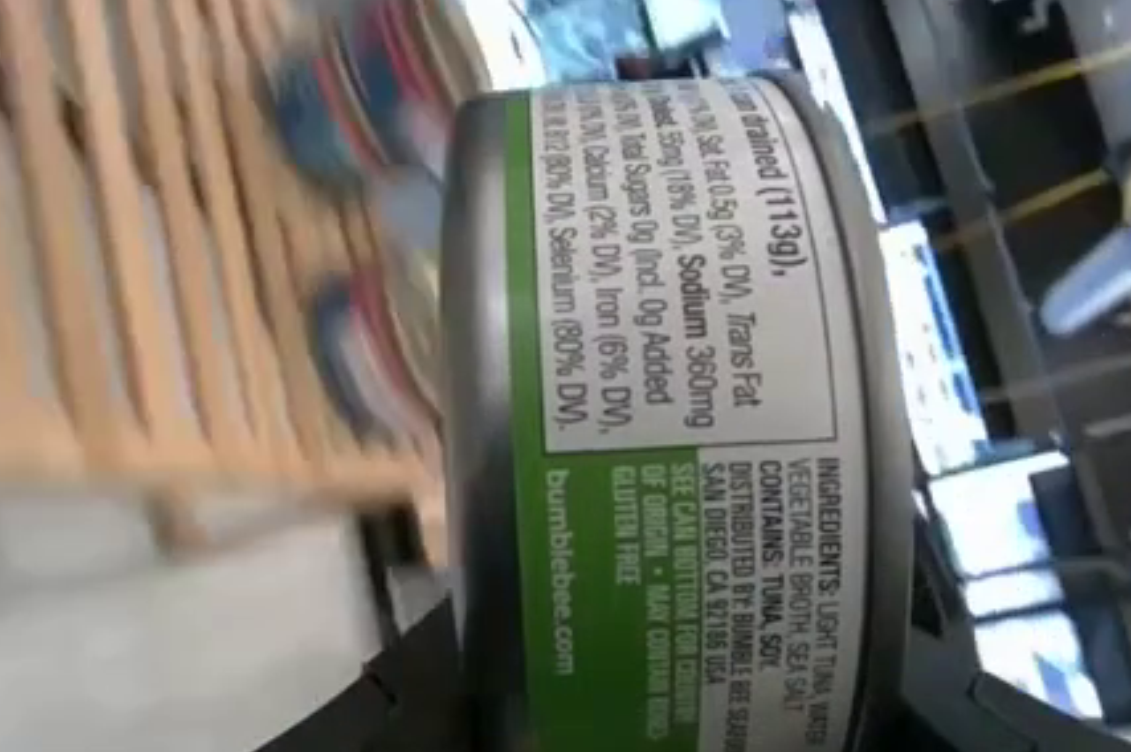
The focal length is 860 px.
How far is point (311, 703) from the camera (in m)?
0.561
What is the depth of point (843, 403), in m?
0.065
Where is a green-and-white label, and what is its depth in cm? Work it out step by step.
Pixel: (671, 427)
Endpoints: (516, 464), (863, 453)
Size in the image = sqrt((863 - 516)^2 + (464 - 453)^2) = 347 px
Real size ≈ 2.6 cm
Distance from the camera = focal length * real size / size in the image = 860 * 2.6 / 347 = 6.4 cm
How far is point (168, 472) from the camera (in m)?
0.268
